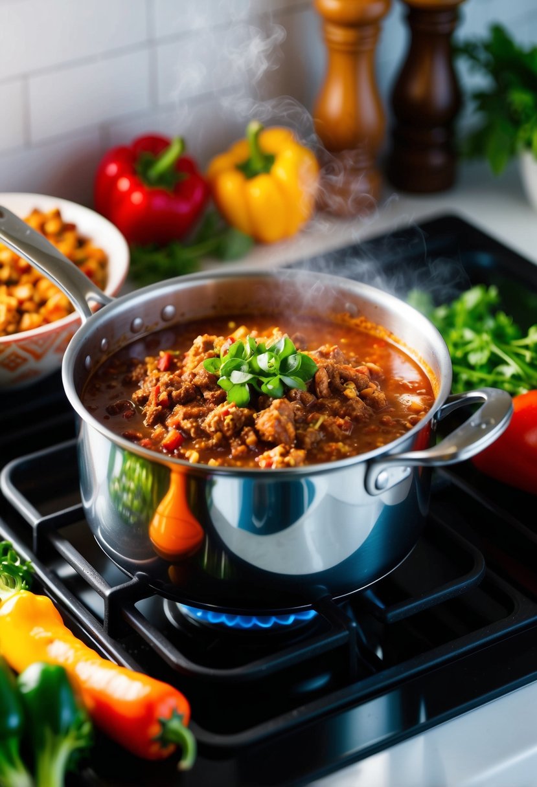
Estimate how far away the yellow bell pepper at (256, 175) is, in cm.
147.5
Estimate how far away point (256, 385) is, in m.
1.18
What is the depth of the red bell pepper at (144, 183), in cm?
145.0
